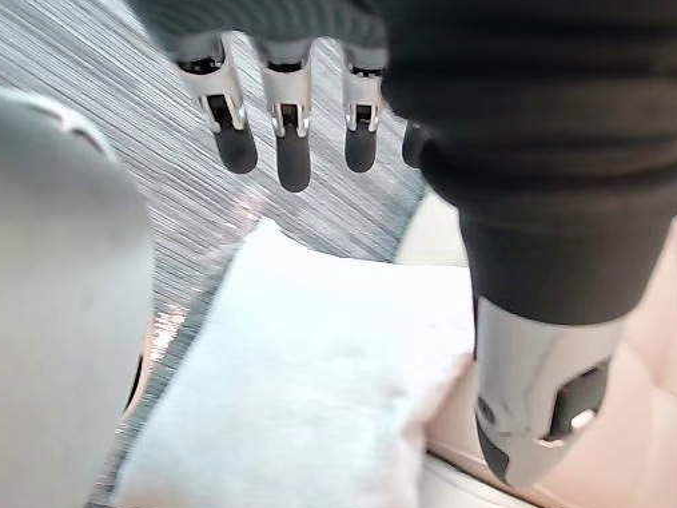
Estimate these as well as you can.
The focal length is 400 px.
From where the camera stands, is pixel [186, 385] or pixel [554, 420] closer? Pixel [554, 420]
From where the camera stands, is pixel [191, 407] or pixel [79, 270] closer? Pixel [79, 270]
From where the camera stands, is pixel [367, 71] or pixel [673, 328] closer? Pixel [367, 71]
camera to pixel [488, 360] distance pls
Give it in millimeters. 78 millimeters
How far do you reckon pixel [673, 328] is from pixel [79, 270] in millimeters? 712 millimeters
